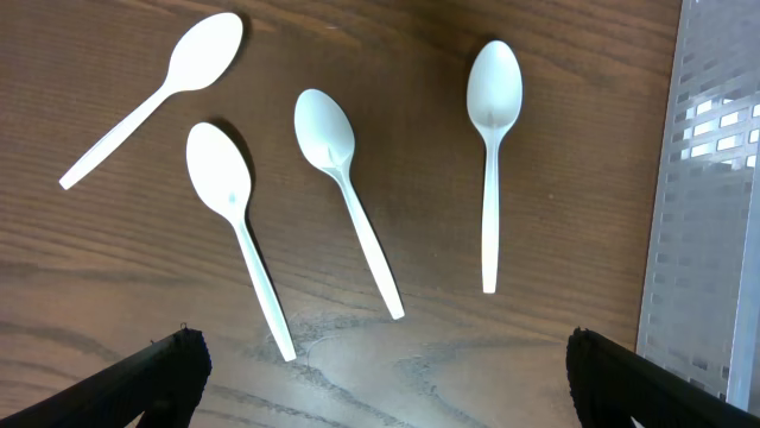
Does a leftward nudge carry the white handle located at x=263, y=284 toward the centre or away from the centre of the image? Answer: Away from the centre.
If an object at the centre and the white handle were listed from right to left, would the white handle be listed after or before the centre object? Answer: After.
